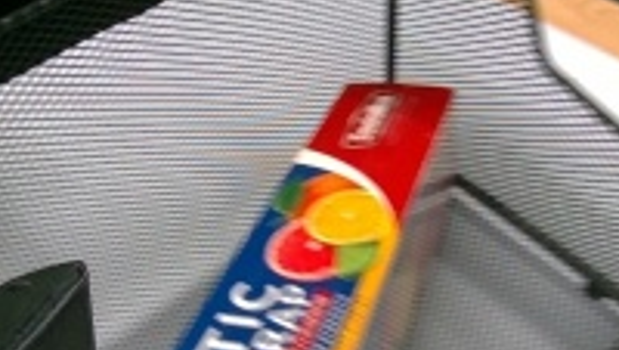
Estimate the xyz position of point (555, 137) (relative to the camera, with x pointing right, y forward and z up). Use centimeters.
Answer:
(10.2, 28.3, 1.5)

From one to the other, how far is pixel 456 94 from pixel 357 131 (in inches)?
2.48

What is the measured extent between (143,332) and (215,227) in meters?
0.071

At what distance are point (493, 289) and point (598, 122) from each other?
90mm

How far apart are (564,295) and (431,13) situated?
0.460ft

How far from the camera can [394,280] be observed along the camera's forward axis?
235mm

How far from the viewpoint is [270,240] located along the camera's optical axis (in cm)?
22.8

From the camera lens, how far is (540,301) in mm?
305

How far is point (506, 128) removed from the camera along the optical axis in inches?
11.85

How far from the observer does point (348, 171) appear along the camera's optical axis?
0.255m

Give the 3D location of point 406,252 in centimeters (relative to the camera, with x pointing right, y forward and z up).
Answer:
(3.6, 24.9, -2.9)

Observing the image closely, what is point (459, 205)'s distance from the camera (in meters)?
0.340

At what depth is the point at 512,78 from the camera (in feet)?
0.939

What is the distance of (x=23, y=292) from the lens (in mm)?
85

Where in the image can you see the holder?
(112, 140)

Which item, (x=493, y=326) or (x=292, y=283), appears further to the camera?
(x=493, y=326)
